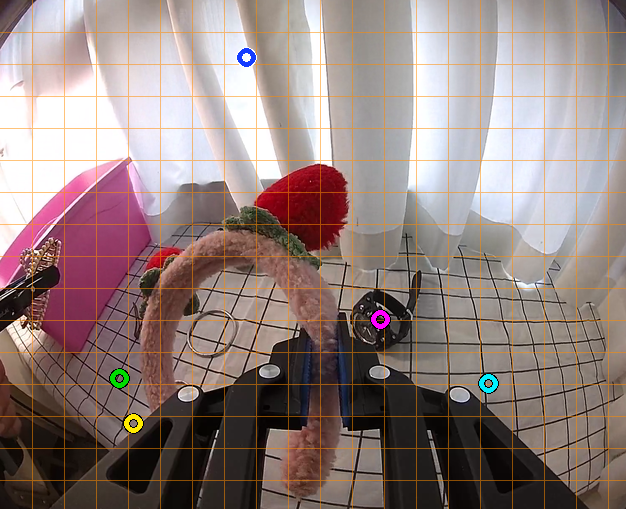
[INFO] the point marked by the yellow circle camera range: 21.1cm.
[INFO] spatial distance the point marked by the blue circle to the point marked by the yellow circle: 51.1cm.
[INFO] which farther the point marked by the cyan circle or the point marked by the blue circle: The point marked by the blue circle.
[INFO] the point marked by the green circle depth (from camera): 25.5cm.
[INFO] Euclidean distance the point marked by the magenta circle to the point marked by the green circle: 35.8cm.
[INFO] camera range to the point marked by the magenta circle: 25.3cm.
